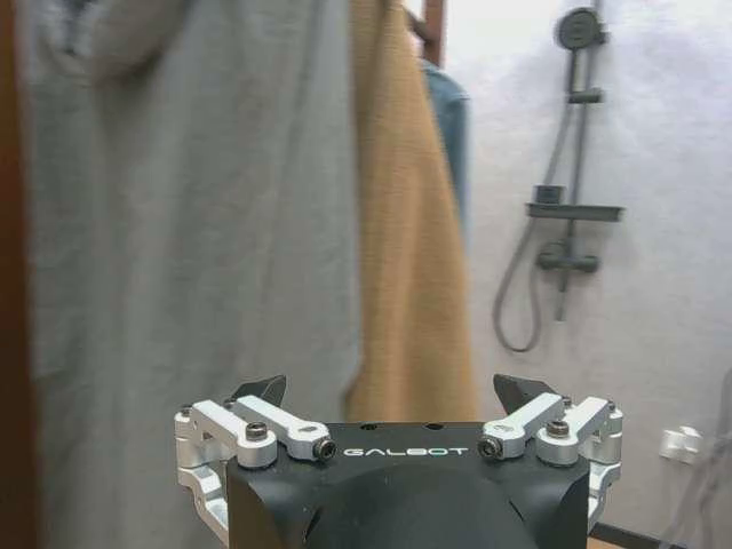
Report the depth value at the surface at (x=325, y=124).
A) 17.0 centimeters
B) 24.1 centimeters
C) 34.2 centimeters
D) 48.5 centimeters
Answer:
B
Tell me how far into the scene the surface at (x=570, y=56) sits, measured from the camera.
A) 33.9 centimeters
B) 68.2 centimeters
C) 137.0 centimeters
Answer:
C
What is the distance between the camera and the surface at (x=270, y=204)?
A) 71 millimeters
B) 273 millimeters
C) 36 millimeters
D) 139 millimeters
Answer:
B
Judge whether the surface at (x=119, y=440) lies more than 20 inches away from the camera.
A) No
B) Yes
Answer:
A
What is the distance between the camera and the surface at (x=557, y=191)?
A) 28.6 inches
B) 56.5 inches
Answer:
B
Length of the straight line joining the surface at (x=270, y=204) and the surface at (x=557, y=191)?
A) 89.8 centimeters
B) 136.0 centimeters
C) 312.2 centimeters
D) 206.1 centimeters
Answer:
B
